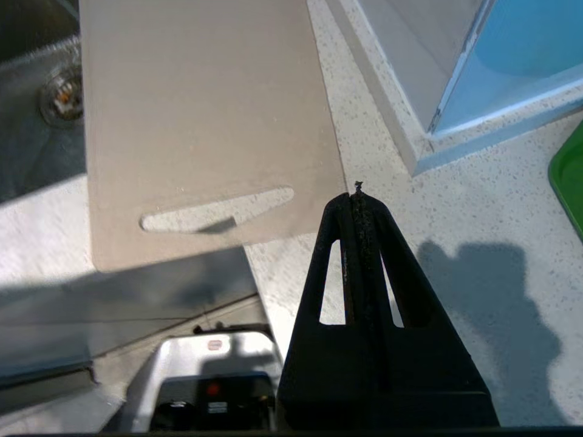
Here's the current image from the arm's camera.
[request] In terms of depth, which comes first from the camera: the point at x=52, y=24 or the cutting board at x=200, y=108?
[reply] the cutting board at x=200, y=108
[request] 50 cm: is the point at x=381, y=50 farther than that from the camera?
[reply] no
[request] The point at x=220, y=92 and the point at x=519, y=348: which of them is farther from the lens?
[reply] the point at x=220, y=92
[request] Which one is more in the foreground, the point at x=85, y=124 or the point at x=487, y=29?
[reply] the point at x=487, y=29
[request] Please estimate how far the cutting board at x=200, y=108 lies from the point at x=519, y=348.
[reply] roughly 37 cm
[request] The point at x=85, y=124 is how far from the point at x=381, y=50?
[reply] roughly 31 cm
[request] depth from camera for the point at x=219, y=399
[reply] roughly 94 cm
